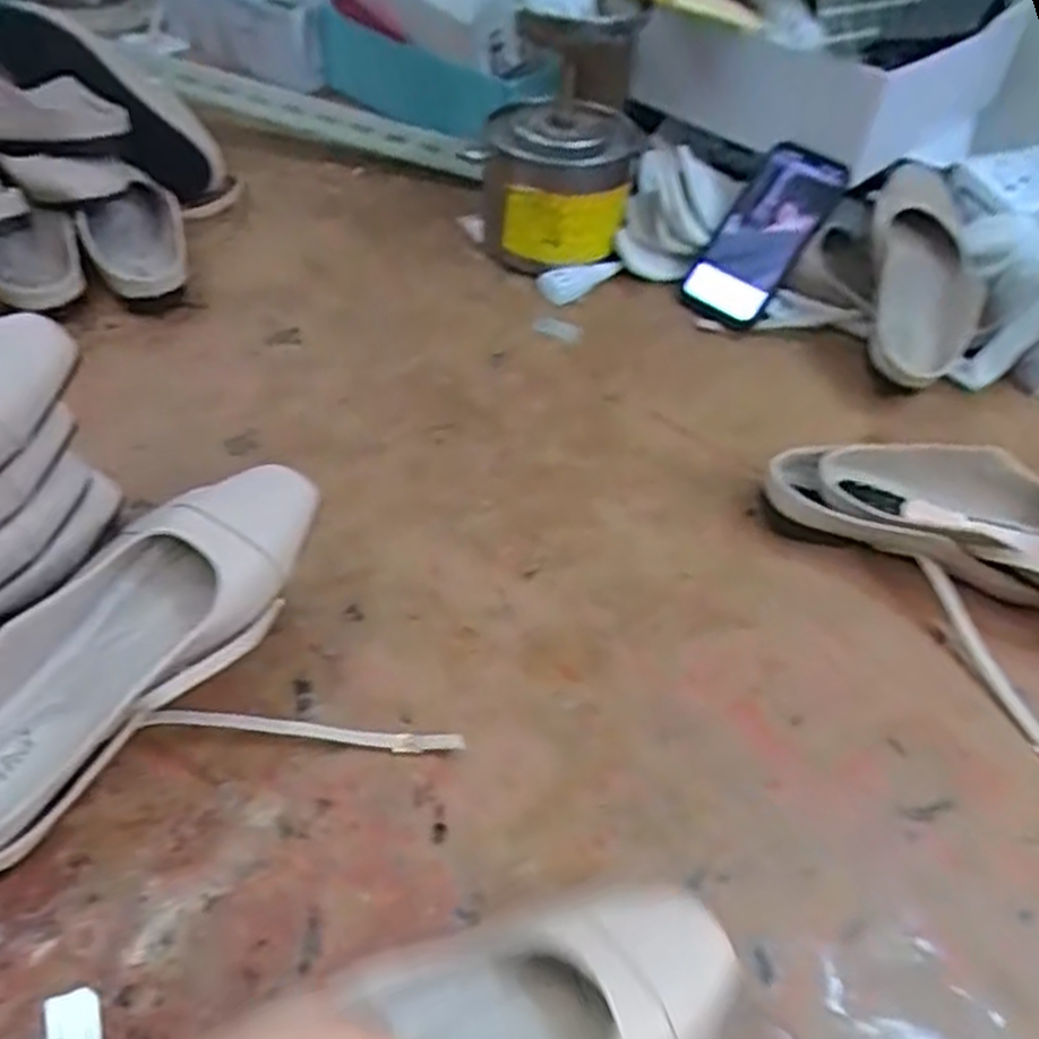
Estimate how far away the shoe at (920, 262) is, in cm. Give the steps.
Edges: (921, 164), (916, 389)
Real size across the view ≈ 19.3 cm
Apparent size = √((921 - 916)² + (389 - 164)²) = 225 px
Focal length ≈ 880 px
Distance from the camera = focal length × real size / apparent size = 880 × 19.3 / 225 = 75.5 cm
